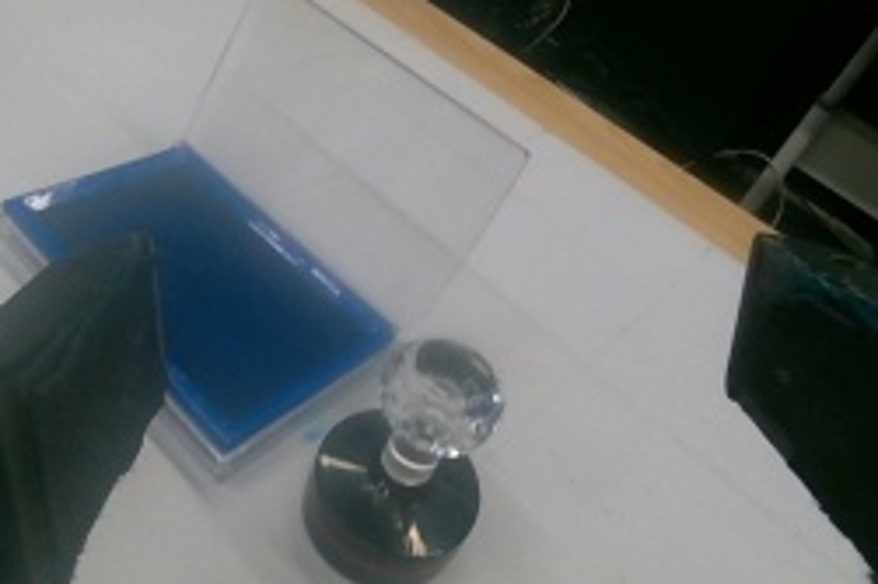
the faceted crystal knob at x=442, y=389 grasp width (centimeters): 3.1
